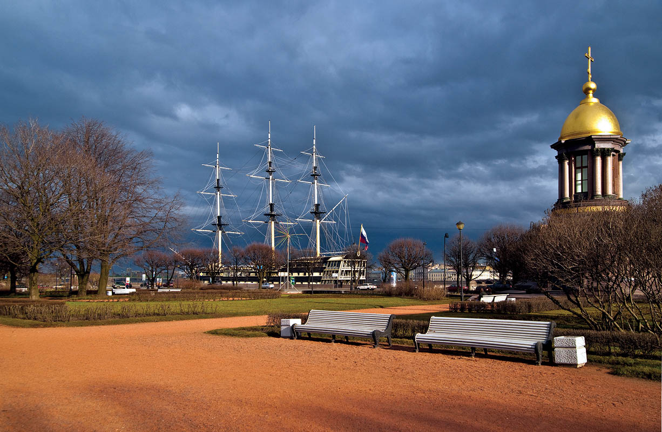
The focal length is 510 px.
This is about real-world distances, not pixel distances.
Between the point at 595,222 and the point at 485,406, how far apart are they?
1273cm

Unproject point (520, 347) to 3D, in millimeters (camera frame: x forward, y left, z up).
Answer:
(10133, -3749, -2597)

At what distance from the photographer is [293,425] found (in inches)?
249

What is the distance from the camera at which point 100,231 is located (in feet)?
107

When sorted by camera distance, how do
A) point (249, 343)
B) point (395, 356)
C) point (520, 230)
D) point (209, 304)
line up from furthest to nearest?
point (520, 230)
point (209, 304)
point (249, 343)
point (395, 356)

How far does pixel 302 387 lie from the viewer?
839 cm

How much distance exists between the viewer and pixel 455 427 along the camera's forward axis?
20.4 feet

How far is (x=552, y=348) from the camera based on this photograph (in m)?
10.4

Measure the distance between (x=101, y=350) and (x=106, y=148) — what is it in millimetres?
29891

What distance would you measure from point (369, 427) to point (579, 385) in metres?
4.29

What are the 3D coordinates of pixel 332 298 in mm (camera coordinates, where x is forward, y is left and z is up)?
(39469, -145, -6336)

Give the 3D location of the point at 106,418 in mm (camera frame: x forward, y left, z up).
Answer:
(6648, 2915, -2628)

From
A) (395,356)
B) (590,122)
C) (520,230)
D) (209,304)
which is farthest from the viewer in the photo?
(520,230)

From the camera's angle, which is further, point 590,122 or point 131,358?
point 590,122

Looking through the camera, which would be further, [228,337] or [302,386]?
[228,337]

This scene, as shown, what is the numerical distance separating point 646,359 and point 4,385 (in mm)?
12125

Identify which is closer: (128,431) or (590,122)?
(128,431)

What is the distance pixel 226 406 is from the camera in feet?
23.6

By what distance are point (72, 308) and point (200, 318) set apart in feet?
25.9

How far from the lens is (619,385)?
8.48 metres

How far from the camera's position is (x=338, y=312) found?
565 inches

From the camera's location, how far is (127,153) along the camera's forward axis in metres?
39.0

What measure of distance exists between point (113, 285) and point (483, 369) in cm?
6884
